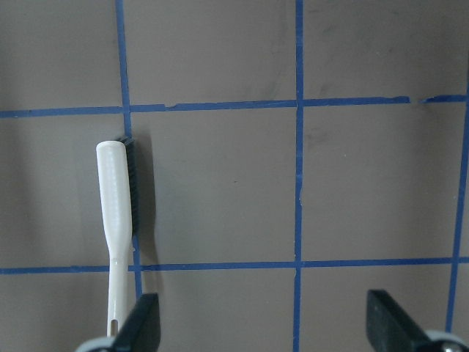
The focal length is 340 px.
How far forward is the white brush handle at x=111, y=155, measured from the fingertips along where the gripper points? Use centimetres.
28 centimetres
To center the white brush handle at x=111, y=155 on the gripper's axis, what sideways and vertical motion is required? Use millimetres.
171 millimetres left, 58 millimetres up
